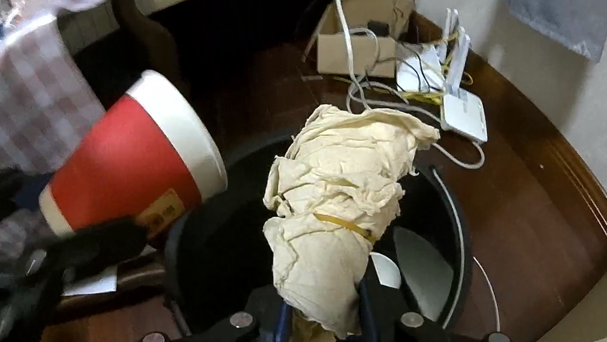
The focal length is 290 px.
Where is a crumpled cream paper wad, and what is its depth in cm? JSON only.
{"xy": [343, 194], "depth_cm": 10.4}
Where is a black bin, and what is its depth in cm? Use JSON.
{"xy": [456, 223], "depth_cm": 20.6}
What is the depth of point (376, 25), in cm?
76.6
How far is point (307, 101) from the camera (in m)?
0.669
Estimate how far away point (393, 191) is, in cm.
10.6
